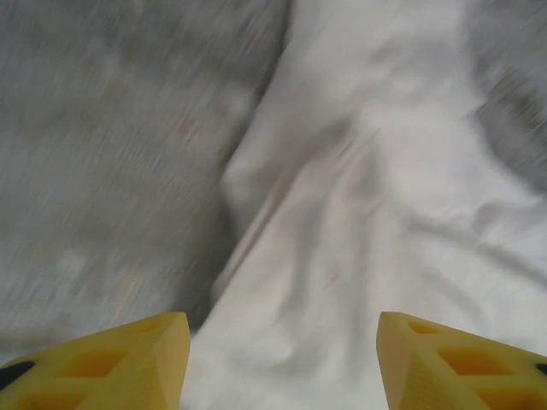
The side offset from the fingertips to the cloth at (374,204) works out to 0.060 metres to the right.
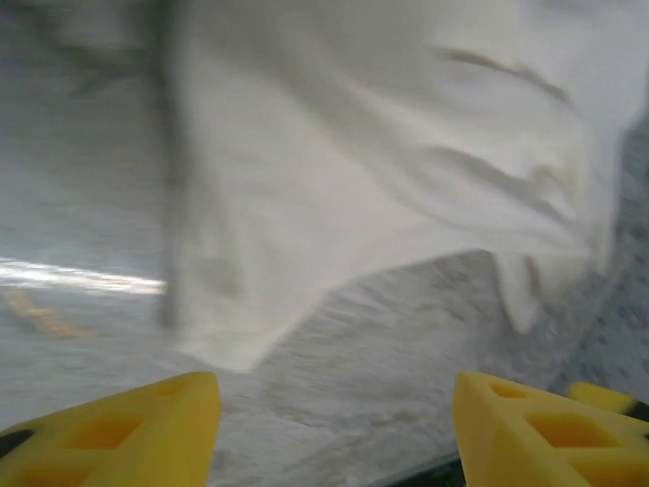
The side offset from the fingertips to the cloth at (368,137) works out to 0.016 metres to the right.
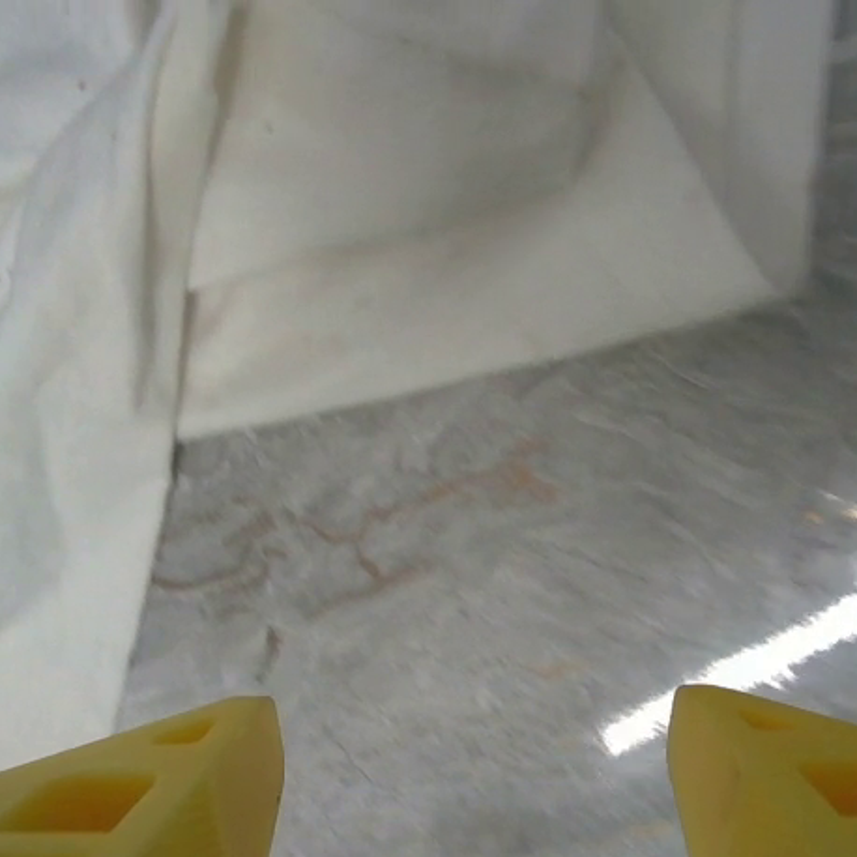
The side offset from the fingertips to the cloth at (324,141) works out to 0.031 metres to the left.
